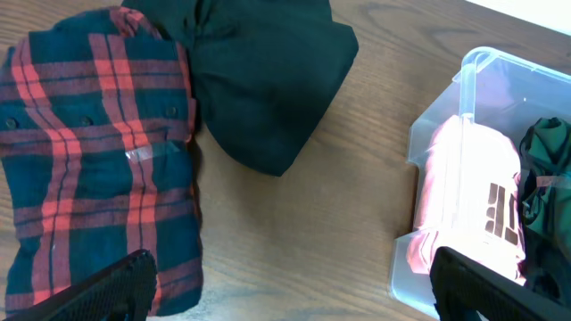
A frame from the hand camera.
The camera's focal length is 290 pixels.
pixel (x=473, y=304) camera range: 7.5 centimeters
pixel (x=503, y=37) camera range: 49.5 centimeters
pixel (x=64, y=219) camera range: 26.1 centimeters
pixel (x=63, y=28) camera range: 25.1 centimeters
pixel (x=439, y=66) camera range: 45.2 centimeters
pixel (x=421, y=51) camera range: 45.6 centimeters
